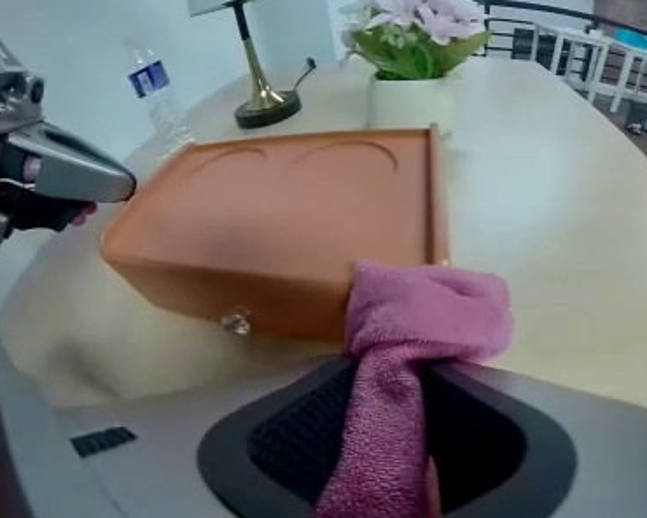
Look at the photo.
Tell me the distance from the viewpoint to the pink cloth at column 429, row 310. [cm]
9.6
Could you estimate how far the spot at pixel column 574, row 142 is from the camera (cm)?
23.3
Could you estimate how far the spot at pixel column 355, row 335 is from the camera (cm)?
10.3
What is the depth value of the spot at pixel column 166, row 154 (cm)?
47.8
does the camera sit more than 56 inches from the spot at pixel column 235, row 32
nope
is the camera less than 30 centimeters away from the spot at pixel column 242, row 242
yep
